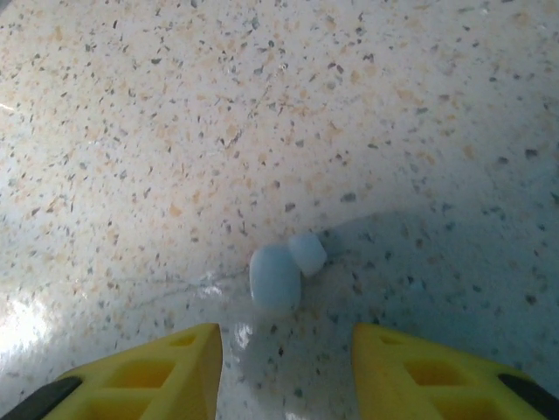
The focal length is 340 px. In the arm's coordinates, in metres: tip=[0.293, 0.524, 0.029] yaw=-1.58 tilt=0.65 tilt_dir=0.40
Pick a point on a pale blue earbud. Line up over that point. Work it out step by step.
Pale blue earbud: at (278, 275)
Going straight down, the gripper lands at: (297, 331)
Offset right in the picture: about -0.002 m
Offset up in the picture: about 0.018 m
Picture right, in the arm's axes = (cos(yaw), sin(yaw)) = (cos(-1.58), sin(-1.58)) = (-0.009, -1.000)
Picture up, in the arm's axes = (-sin(yaw), cos(yaw)) = (1.000, -0.009)
Move = offset right * picture right + offset up * picture up = -0.002 * (-0.009, -1.000) + 0.018 * (1.000, -0.009) = (0.018, 0.002) m
Target = tip + move = (0.293, 0.524) + (0.018, 0.002) = (0.311, 0.526) m
Distance to move = sqrt(0.018^2 + 0.002^2) = 0.018 m
Lined up to begin with (within 0.02 m)? 0.018 < 0.02, so yes
